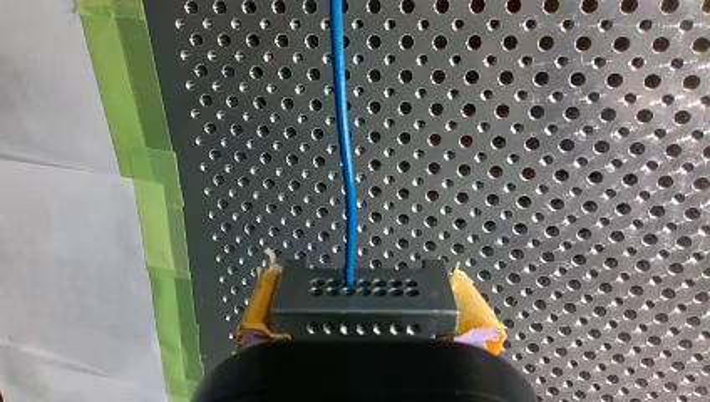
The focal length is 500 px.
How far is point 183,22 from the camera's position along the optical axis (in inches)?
13.09

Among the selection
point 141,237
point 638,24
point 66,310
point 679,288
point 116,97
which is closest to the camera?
point 638,24

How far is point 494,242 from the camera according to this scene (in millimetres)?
352

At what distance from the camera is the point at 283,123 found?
0.348 m

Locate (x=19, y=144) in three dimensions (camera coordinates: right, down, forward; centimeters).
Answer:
(-27.5, -5.7, 41.1)

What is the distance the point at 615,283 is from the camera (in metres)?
0.346

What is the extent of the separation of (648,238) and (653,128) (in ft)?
0.248

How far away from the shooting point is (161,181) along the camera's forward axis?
39.2 centimetres

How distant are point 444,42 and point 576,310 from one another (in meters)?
0.209

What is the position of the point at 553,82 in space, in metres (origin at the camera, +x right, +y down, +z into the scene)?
(0.116, -0.078, 0.299)

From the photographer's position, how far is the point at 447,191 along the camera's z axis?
1.126 feet

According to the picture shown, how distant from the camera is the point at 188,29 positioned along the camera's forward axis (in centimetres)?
33.4

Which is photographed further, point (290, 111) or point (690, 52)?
point (290, 111)

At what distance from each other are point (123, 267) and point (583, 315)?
37.8cm

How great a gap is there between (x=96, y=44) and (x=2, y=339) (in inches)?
15.72

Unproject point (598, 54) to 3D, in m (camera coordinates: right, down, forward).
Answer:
(0.137, -0.091, 0.287)

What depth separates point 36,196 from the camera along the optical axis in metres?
0.434

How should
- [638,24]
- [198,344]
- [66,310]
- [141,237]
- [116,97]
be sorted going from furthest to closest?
[66,310], [198,344], [141,237], [116,97], [638,24]

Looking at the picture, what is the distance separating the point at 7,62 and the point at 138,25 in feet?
0.401

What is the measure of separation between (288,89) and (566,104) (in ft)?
0.574

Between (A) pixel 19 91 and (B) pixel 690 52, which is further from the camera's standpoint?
(A) pixel 19 91

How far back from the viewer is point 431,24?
0.982 ft

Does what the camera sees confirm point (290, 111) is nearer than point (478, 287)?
Yes
